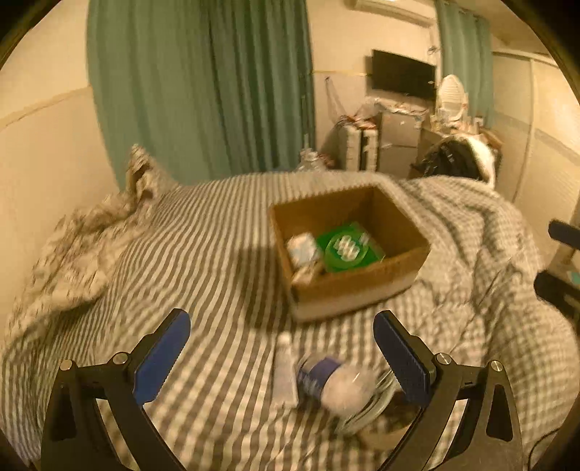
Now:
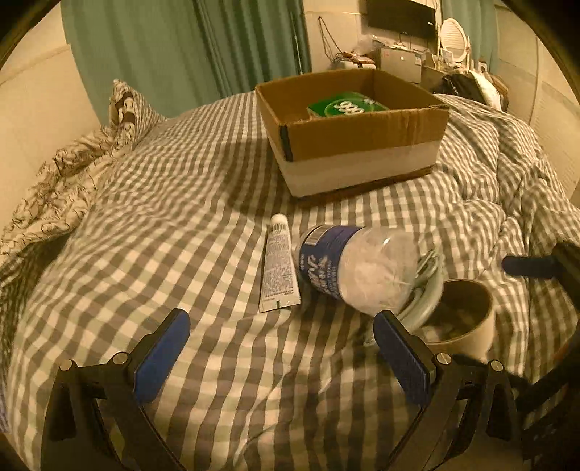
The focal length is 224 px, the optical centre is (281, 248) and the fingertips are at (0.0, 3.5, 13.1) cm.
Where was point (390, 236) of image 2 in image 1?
[359, 372]
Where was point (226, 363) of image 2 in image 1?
[253, 439]
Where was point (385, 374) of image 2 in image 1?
[347, 446]
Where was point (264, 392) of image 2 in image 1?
[274, 455]
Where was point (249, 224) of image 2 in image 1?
[263, 342]
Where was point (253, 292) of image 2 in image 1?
[266, 394]
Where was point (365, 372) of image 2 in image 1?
[335, 444]
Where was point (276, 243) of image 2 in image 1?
[282, 361]
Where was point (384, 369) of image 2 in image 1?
[347, 443]
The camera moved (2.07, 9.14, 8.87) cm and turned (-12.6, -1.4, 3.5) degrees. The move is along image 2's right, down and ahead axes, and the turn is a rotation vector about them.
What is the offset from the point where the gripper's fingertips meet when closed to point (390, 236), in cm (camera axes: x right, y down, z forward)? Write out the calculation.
Match in image 1: (359, 372)
Lens distortion: too large to triangulate
Estimated depth ≈ 14.2 cm
Right of the camera ≈ 7.5 cm
Down from the camera ≈ -0.8 cm
From the fingertips = (right, down, depth) - fingertips = (7.5, -0.8, 14.2) - (0.0, 3.5, 13.1) = (7.5, -4.3, 1.1) cm
Would the fingertips close on that exact spot? no
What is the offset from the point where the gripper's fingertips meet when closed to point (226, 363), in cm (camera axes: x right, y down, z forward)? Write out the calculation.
Match in image 1: (253, 439)
Lens distortion: significant, but it mostly cancels in the depth
Corrected for the turn = (253, 439) rotated by (12.6, 1.4, -3.5) degrees = (271, 367)
Shift in x = 271 - 226 = 45 px
Pixels from centre = 271 - 281 = -10 px
Depth = (focal length · move right - pixels from centre · move ahead) / shift = (224 · 2.07 - (-10) · 8.87) / 45 = (463.68 - (-88.7)) / 45 = 552.38 / 45 = 12.3 cm
Right of the camera ≈ -3.5 cm
Down from the camera ≈ 7.2 cm
From the fingertips = (right, down, depth) - fingertips = (-3.5, 7.2, 12.3) - (0.0, 3.5, 13.1) = (-3.5, 3.7, -0.8) cm
Would the fingertips close on that exact spot? no
